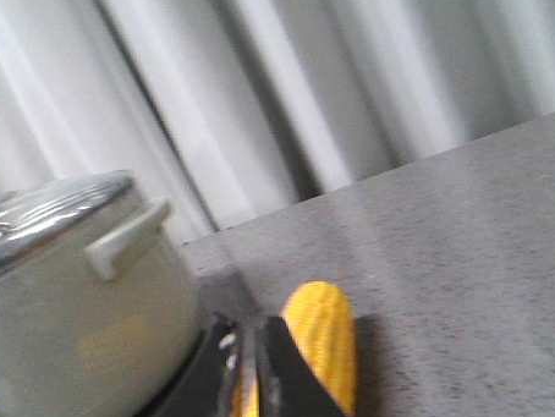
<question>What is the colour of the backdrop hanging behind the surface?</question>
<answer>The backdrop is a pale whitish grey.</answer>
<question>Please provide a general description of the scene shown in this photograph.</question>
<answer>A rounded pot with a shiny top stands at the left on a speckled surface, and an object resembling an ear of corn lies near the bottom centre. The dark tips of a gripper are visible at the lower edge, in front of the corn-like object. Folded material resembling a curtain hangs in the background.</answer>
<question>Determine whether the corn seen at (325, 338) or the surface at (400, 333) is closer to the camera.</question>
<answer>the corn seen at (325, 338)</answer>
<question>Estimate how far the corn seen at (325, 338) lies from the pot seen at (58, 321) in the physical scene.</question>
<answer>approx. 0.158 m</answer>
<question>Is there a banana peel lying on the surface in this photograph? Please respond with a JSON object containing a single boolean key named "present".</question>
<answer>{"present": false}</answer>
